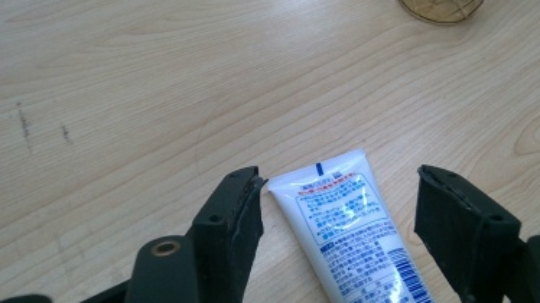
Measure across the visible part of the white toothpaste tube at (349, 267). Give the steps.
Physical size ~ 4.3 cm
Endpoints: (321, 281), (401, 242)
Size in the image = sqrt((401 - 321)**2 + (281 - 242)**2) = 89 px
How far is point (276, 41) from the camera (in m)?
0.236
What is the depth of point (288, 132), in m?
0.204
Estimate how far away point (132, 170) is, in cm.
18.8
